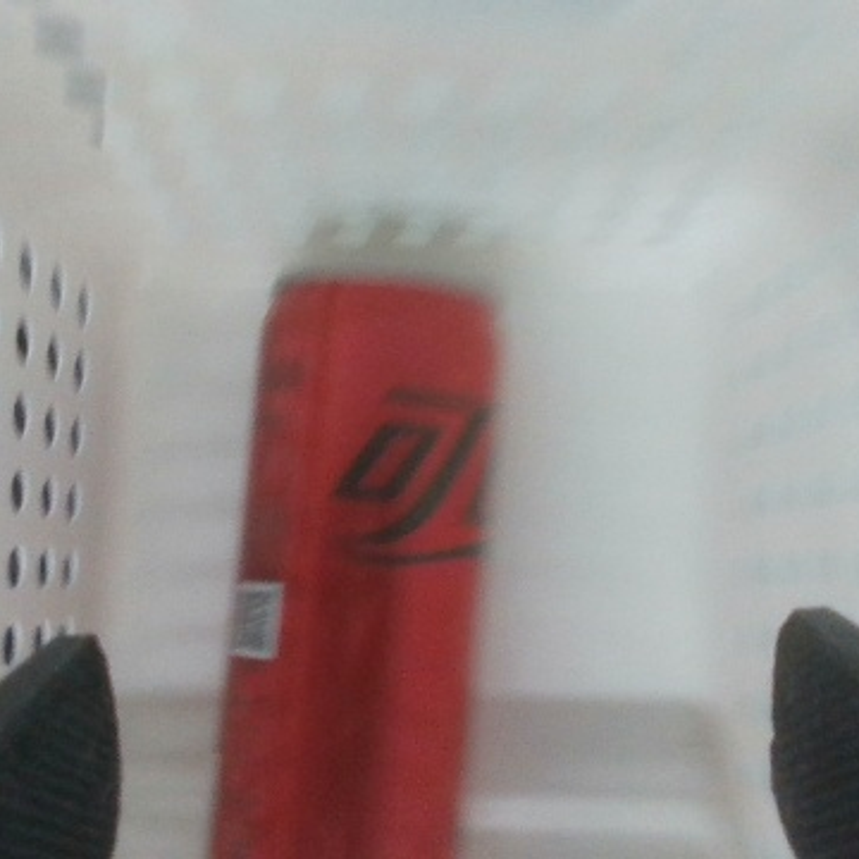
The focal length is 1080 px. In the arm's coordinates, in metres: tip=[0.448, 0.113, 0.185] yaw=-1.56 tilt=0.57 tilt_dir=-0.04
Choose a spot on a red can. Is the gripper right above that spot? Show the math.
Red can: at (368, 585)
Going straight down, the gripper lands at: (427, 681)
Error right in the image ~ -0.012 m
Error up in the image ~ 0.021 m
Image right, in the arm's axes = (cos(yaw), sin(yaw)) = (cos(-1.56), sin(-1.56)) = (0.011, -1.000)
Image up, in the arm's axes = (-sin(yaw), cos(yaw)) = (1.000, 0.011)
Move = error right * image right + error up * image up = -0.012 * (0.011, -1.000) + 0.021 * (1.000, 0.011) = (0.021, 0.012) m
Target = tip + move = (0.448, 0.113) + (0.021, 0.012) = (0.469, 0.125) m
Length of the move = sqrt(0.021**2 + 0.012**2) = 0.024 m
Lined up (within 0.02 m)? 0.024 >= 0.02, so no
